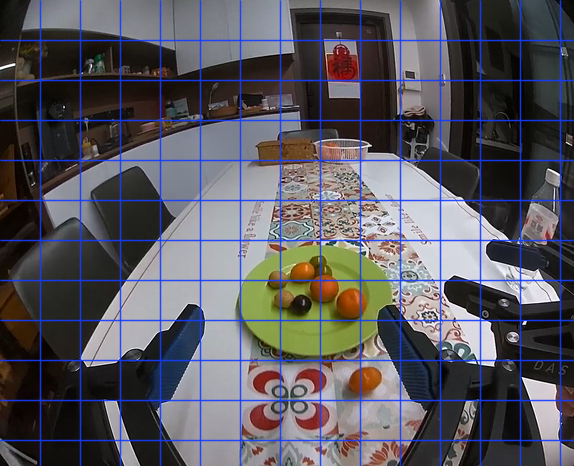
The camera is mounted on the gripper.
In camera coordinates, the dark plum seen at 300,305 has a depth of 30.1 cm.
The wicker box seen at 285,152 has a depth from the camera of 102.7 cm.
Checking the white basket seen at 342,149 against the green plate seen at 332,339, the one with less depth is the green plate.
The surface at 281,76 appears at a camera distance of 184.4 cm.
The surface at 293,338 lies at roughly 26.6 cm from the camera.
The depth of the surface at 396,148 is 215.1 cm.
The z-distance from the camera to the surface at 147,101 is 163.6 cm.
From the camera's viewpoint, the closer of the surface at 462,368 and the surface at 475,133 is the surface at 462,368.
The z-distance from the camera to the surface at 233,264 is 43.6 cm.
